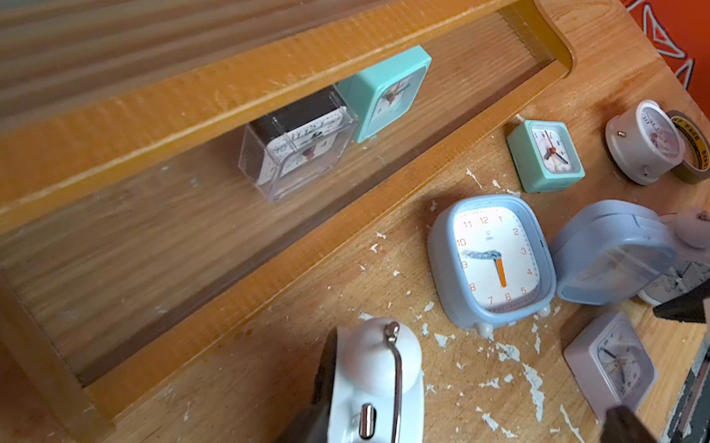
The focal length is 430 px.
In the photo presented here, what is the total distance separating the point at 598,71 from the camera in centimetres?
50.4

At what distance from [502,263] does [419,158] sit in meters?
0.101

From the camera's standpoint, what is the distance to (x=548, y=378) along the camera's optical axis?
12.98 inches

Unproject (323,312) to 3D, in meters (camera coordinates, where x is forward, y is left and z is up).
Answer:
(0.299, 0.016, -0.054)

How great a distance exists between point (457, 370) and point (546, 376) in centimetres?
8.1

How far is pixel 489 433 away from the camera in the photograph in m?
0.302

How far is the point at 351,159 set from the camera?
0.342 metres

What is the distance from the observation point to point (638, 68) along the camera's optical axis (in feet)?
1.779

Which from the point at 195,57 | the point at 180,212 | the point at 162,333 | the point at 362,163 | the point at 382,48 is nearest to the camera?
the point at 195,57

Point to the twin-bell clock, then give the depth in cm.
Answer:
(377, 435), 19.7 cm

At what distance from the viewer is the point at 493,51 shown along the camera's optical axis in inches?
17.44

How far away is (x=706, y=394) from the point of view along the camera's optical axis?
0.375 meters

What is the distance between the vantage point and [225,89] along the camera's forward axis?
152mm

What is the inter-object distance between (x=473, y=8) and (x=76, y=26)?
0.528 ft

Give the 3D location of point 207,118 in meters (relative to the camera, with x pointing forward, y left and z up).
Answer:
(0.146, 0.043, 0.030)

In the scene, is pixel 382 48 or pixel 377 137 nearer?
pixel 382 48

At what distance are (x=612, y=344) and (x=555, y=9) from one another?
1.352 ft

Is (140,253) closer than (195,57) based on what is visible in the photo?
No
